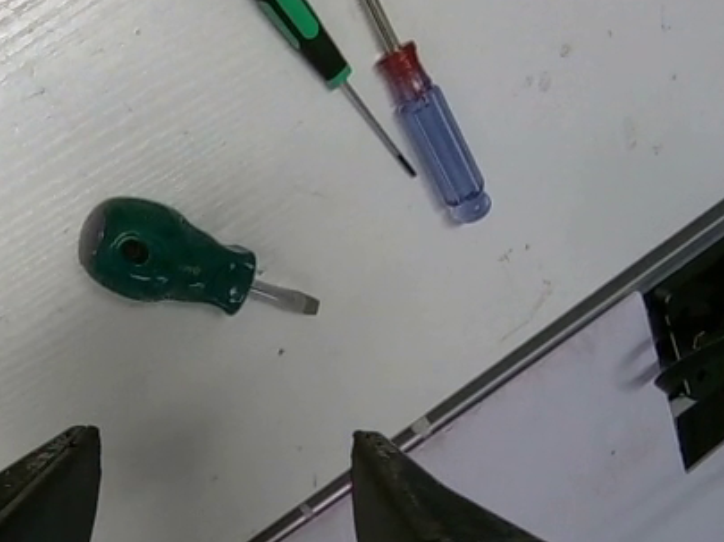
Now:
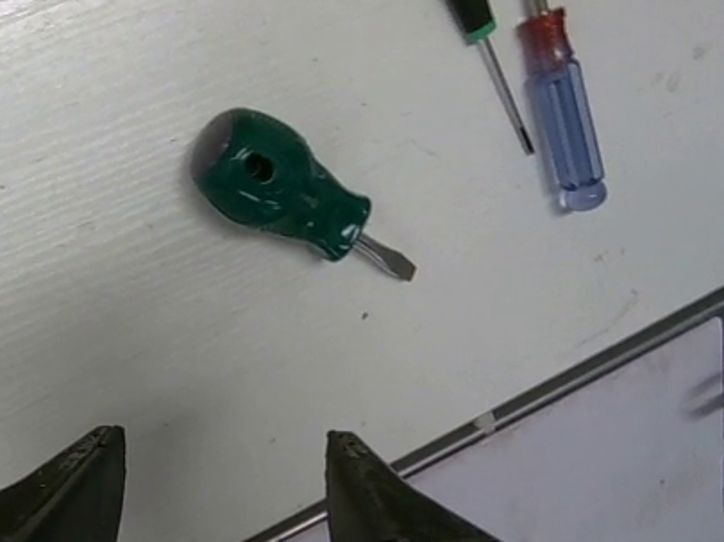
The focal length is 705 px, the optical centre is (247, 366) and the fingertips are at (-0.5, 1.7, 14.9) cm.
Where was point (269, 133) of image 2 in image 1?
[140, 217]
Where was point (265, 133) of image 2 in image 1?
[137, 218]
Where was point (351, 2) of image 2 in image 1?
[208, 75]
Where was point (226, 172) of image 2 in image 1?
[108, 259]
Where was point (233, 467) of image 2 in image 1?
[182, 507]
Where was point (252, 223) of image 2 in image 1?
[145, 297]
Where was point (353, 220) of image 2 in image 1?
[238, 278]
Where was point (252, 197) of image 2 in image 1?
[138, 277]
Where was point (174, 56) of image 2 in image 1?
[51, 156]
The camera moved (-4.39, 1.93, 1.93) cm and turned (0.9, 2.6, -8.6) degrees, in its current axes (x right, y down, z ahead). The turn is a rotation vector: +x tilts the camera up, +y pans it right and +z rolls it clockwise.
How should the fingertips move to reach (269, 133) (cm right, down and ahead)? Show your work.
Match in image 1: (140, 217)
Lens distortion: small
With the camera's turn undone = (140, 217) rotated by (-0.9, -2.6, 8.6) degrees = (130, 211)
Shift in x = 130 - 269 = -139 px
Pixels from centre = 130 - 247 = -117 px
Depth = (focal length * move right - pixels from centre * move ahead) / shift = (705 * (-4.39) - (-117) * 1.93) / (-139) = (-3094.95 - (-225.81)) / (-139) = -2869.14 / (-139) = 20.6 cm
Right of the camera = (x - centre x) * depth / focal length = (269 - 247) * 20.6 / 705 = 0.6 cm
Down from the camera = (y - centre y) * depth / focal length = (133 - 366) * 20.6 / 705 = -6.8 cm
From the fingertips = (right, down, depth) - fingertips = (0.6, -6.8, 20.6) - (-0.5, 1.7, 14.9) = (1.1, -8.5, 5.7) cm
Between the fingers? no
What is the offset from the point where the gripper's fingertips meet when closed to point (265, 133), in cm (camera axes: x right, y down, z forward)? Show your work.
Match in image 1: (137, 218)
Lens distortion: small
With the camera's turn undone = (137, 218) rotated by (-0.9, -2.6, 8.6) degrees = (127, 211)
Shift in x = 127 - 265 = -138 px
Pixels from centre = 127 - 247 = -120 px
Depth = (focal length * move right - pixels from centre * move ahead) / shift = (705 * (-4.39) - (-120) * 1.93) / (-138) = (-3094.95 - (-231.6)) / (-138) = -2863.35 / (-138) = 20.7 cm
Right of the camera = (x - centre x) * depth / focal length = (265 - 247) * 20.7 / 705 = 0.5 cm
Down from the camera = (y - centre y) * depth / focal length = (133 - 366) * 20.7 / 705 = -6.8 cm
From the fingertips = (right, down, depth) - fingertips = (0.5, -6.8, 20.7) - (-0.5, 1.7, 14.9) = (1.0, -8.5, 5.8) cm
Between the fingers? no
